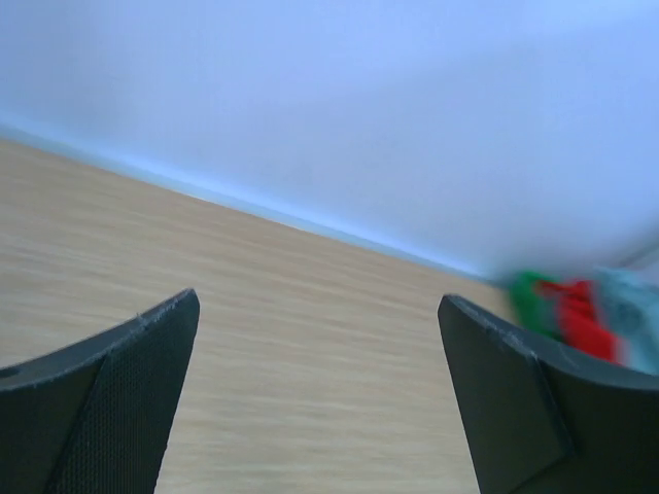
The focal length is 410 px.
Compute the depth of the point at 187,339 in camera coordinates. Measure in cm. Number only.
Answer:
13.7
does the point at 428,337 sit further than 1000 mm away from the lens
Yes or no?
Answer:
No
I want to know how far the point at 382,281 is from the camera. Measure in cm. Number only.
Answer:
66.2
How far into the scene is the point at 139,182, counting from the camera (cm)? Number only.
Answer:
52.7
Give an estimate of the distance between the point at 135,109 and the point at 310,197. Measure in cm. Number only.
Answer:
26.3
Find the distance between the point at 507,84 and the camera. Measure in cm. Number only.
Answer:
49.5
